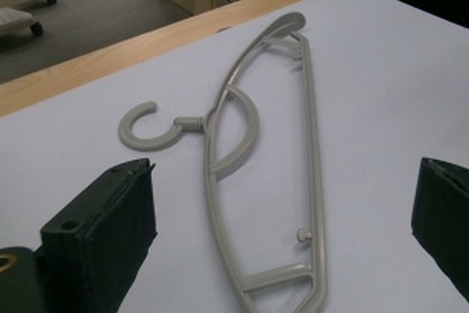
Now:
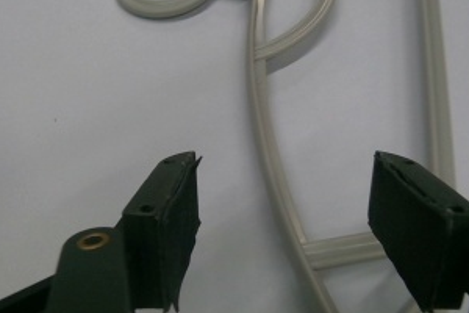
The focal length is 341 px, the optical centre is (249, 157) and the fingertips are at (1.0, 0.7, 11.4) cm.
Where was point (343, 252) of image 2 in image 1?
[262, 280]
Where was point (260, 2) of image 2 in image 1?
[211, 136]
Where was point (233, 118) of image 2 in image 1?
[197, 209]
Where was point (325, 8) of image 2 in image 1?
[253, 135]
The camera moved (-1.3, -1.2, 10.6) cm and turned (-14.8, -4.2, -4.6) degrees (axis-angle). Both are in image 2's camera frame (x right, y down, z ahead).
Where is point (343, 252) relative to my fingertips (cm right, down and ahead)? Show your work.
Same point in image 1: (262, 280)
Lens distortion: small
Corrected for the turn = (262, 280) rotated by (14.8, 4.2, 4.6) degrees = (280, 189)
Disparity in x = 280 − 343 = -63 px
Pixels from centre = 280 − 249 = 31 px
Depth = (focal length × move right − pixels from centre × move ahead) ÷ disparity = (341 × (-1.3) − 31 × 10.6) ÷ (-63) = (-443.3 − 328.6) ÷ (-63) = -771.9 ÷ (-63) = 12.3 cm
Right of the camera = (x − centre x) × depth ÷ focal length = (343 − 249) × 12.3 ÷ 341 = 3.4 cm
Down from the camera = (y − centre y) × depth ÷ focal length = (252 − 157) × 12.3 ÷ 341 = 3.4 cm
Offset = (right, down, depth) − fingertips = (3.4, 3.4, 12.3) − (1.0, 0.7, 11.4) = (2.4, 2.7, 0.9) cm
Between the fingers? no
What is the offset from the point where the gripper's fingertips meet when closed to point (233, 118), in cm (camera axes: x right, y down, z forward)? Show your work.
Same point in image 1: (197, 209)
Lens distortion: small, but the point shifts too little to triangulate reliably
Depth by eye ≈ 16.3 cm
Right of the camera = (x − centre x) × depth ÷ focal length = (233 − 249) × 16.3 ÷ 341 = -0.8 cm
Down from the camera = (y − centre y) × depth ÷ focal length = (118 − 157) × 16.3 ÷ 341 = -1.9 cm
Offset = (right, down, depth) − fingertips = (-0.8, -1.9, 16.3) − (1.0, 0.7, 11.4) = (-1.8, -2.6, 4.9) cm
Between the fingers? no
